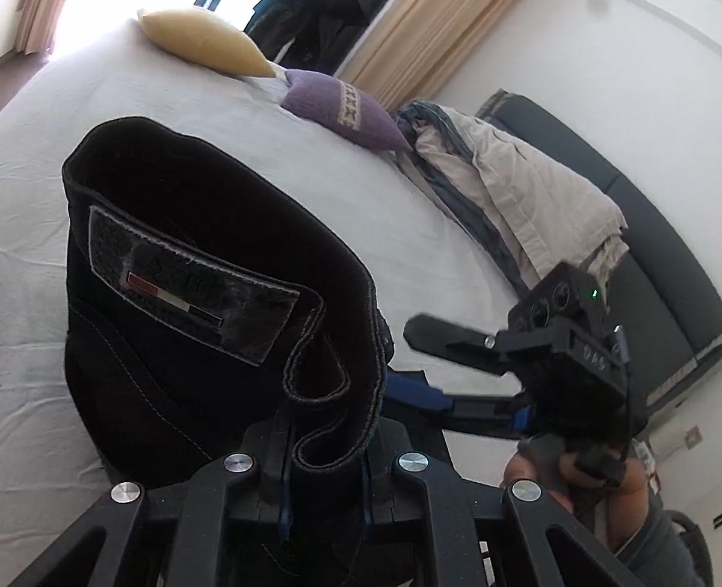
Say which is nearer to the lens: the spot at 139,86 or the spot at 447,500.
The spot at 447,500

Which is at less depth: the spot at 209,517 or the spot at 499,2?
The spot at 209,517

By how much does the camera's distance to the spot at 604,273 exceed its distance to the spot at 56,130?
1094mm

The spot at 209,517 from the spot at 9,350, distance?
294mm

What depth would a depth sensor at the camera report for the spot at 9,350?
201mm

